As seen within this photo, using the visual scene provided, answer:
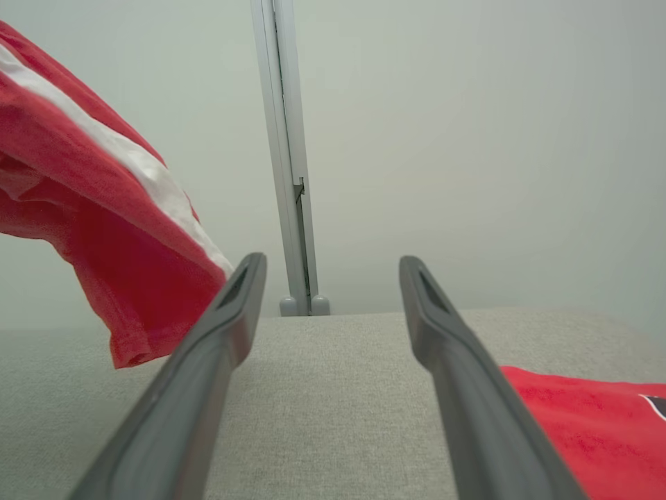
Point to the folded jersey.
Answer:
(644,430)

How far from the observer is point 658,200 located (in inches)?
23.47

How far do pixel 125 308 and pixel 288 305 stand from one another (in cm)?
54.3

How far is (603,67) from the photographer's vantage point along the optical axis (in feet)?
1.756

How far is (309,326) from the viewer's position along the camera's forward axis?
427mm

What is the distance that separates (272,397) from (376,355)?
11.2 centimetres

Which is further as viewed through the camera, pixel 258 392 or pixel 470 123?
pixel 470 123

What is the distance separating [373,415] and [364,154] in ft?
1.551

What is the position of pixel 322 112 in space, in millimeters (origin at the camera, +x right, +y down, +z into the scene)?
(-19, -251, 609)

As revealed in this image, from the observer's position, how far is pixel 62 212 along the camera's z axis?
0.556 feet

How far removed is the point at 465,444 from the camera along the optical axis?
0.062 meters

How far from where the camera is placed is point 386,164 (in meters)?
0.631

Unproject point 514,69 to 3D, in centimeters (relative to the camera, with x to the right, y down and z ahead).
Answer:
(30.5, -30.5, 55.3)

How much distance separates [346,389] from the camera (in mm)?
307

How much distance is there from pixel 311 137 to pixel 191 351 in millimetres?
600

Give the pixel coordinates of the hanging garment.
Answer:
(69, 195)

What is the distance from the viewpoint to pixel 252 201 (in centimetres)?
68.1

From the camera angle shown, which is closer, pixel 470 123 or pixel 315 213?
pixel 470 123

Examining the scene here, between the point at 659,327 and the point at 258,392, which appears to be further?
the point at 659,327
